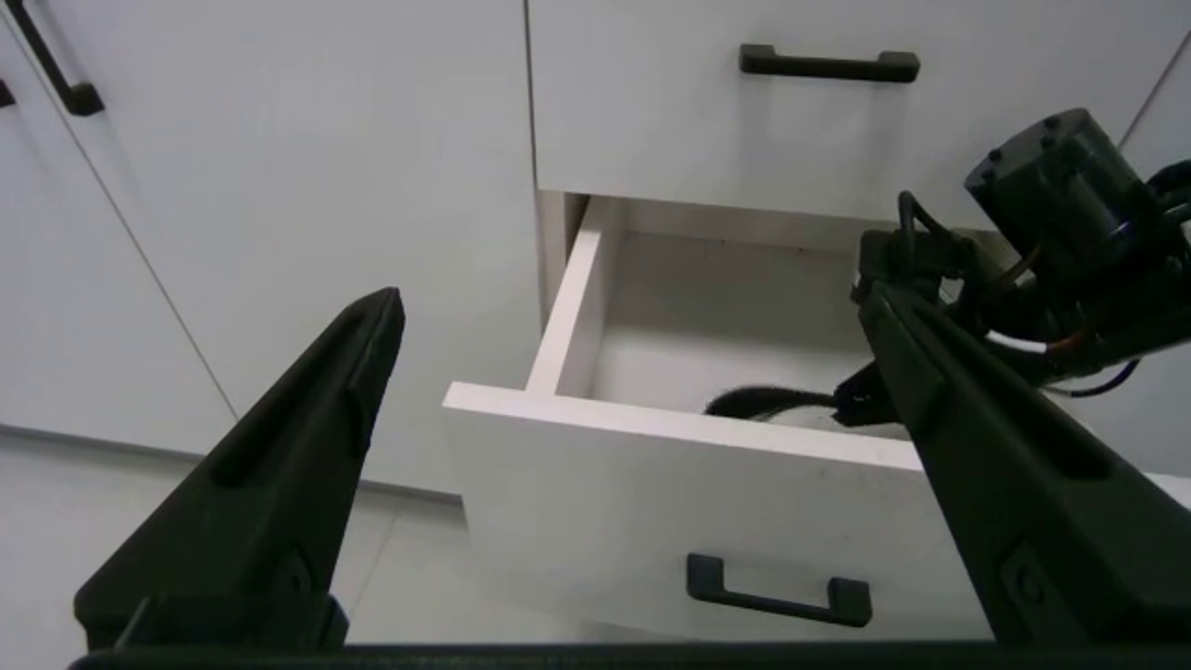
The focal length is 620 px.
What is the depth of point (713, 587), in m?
0.342
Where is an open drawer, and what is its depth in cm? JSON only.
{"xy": [747, 540], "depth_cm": 33.3}
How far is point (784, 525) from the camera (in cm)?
31.9
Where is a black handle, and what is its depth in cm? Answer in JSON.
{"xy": [830, 67], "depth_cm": 35.2}
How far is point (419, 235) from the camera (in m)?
0.494
